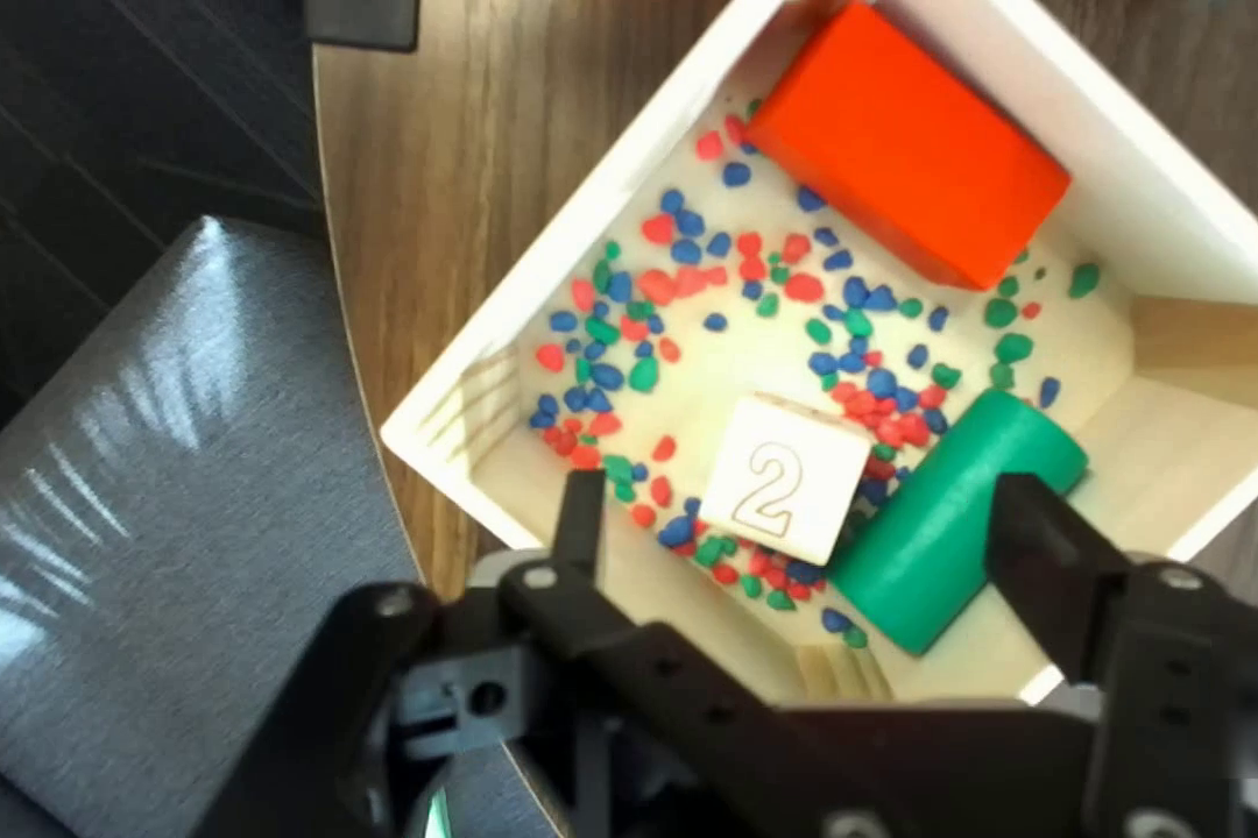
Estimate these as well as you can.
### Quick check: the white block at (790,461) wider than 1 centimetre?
yes

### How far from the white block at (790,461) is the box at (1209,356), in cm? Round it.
10 centimetres

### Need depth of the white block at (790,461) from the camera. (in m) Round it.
0.19 metres

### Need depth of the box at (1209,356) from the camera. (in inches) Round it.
7 inches

